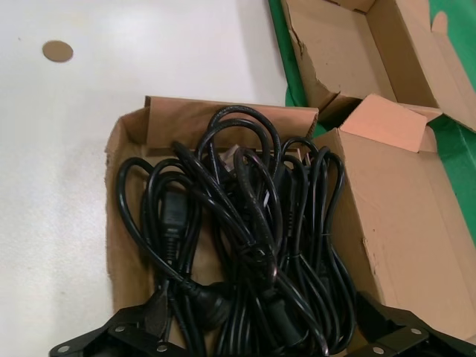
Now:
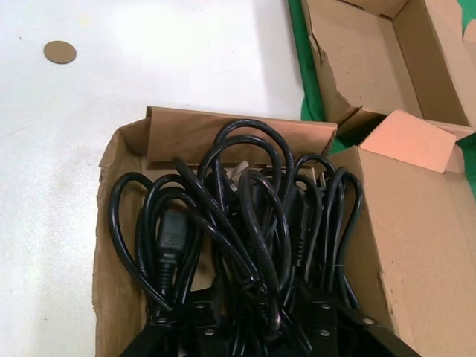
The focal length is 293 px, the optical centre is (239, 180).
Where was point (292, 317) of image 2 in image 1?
[286, 274]
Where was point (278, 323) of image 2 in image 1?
[274, 276]
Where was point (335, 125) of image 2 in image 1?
[316, 109]
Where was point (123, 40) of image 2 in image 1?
[116, 38]
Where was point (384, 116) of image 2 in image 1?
[361, 100]
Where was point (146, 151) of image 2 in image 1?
[145, 138]
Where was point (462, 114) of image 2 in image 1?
[432, 98]
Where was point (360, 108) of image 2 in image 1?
[338, 93]
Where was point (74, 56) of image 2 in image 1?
[71, 55]
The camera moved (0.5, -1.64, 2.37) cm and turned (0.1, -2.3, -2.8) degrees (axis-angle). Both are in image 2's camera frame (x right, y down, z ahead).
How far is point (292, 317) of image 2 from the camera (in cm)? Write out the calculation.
Match in image 1: (286, 274)
Lens distortion: small
Without the rotation = (286, 274) rotated by (-0.1, 2.3, 2.8) degrees = (293, 278)
Disparity in y = 278 − 317 = -39 px
Pixels from centre = 278 − 180 = 98 px
Depth = (focal length × move down − pixels from centre × move ahead) / disparity = (293 × (-1.64) − 98 × 2.37) / (-39) = (-480.52 − 232.26) / (-39) = -712.78 / (-39) = 18.3 cm
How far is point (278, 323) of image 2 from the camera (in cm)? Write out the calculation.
Match in image 1: (274, 276)
Lens distortion: small
Without the rotation = (274, 276) rotated by (-0.1, 2.3, 2.8) degrees = (281, 279)
Disparity in y = 279 − 323 = -44 px
Pixels from centre = 279 − 180 = 99 px
Depth = (focal length × move down − pixels from centre × move ahead) / disparity = (293 × (-1.64) − 99 × 2.37) / (-44) = (-480.52 − 234.63) / (-44) = -715.15 / (-44) = 16.3 cm
